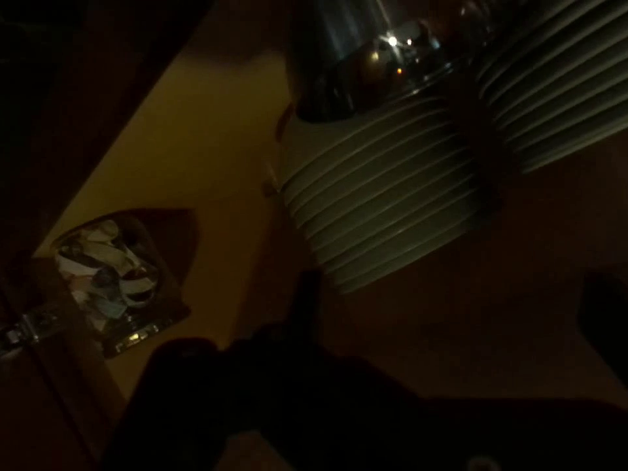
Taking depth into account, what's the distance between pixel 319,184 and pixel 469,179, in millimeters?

114 millimeters

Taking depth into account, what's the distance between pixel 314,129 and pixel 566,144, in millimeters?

177 millimeters

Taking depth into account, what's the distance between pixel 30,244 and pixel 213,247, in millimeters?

208 millimeters

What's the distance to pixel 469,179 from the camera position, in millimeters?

356 millimeters

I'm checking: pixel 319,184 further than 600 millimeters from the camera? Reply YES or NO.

NO

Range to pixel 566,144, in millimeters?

240 millimeters

